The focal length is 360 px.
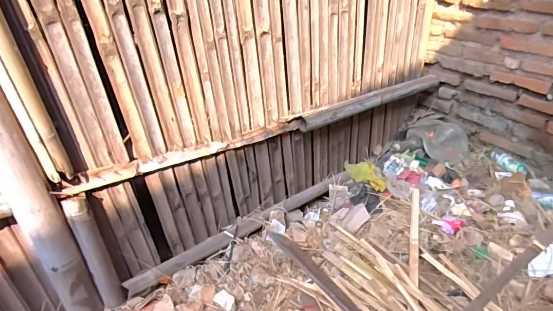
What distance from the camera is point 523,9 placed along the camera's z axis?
118.9 centimetres

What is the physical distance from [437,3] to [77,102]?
53.82 inches

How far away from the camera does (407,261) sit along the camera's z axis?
1003 mm

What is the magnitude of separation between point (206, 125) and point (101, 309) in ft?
1.747

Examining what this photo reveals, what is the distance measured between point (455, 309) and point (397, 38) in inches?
37.22

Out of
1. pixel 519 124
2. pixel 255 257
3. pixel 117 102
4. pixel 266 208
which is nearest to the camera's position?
pixel 117 102

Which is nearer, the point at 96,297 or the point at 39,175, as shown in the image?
the point at 39,175

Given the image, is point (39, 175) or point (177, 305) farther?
point (177, 305)

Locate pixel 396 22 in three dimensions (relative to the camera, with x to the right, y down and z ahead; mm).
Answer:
(445, -491, 1280)

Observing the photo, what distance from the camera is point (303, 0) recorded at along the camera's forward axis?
1.026m

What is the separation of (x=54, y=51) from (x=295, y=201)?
0.799 metres

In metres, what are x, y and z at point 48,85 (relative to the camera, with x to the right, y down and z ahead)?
(-0.455, -0.140, 0.754)

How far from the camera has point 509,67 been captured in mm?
1280

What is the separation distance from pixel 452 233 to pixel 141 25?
1024mm

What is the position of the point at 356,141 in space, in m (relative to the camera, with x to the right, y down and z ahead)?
(0.320, -0.054, 1.403)

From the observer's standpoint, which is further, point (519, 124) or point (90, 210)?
point (519, 124)

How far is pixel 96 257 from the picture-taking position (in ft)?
2.957

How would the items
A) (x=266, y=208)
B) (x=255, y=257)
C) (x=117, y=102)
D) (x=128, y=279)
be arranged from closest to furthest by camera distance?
(x=117, y=102) < (x=128, y=279) < (x=255, y=257) < (x=266, y=208)

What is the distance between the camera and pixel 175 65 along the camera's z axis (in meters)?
0.895

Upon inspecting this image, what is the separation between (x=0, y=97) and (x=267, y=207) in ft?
2.430

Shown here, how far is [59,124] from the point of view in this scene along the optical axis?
0.787m

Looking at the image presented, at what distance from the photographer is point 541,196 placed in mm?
1209

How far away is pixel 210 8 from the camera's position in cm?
88.9
